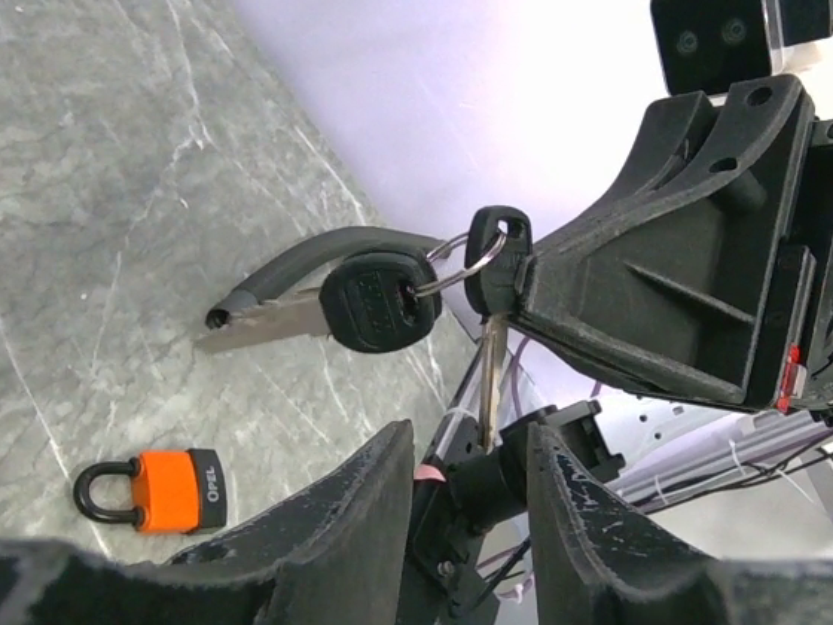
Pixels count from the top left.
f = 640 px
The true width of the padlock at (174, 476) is 4.1 cm.
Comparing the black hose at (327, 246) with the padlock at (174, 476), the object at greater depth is the black hose.
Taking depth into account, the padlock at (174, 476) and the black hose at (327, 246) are 27.6 cm apart.
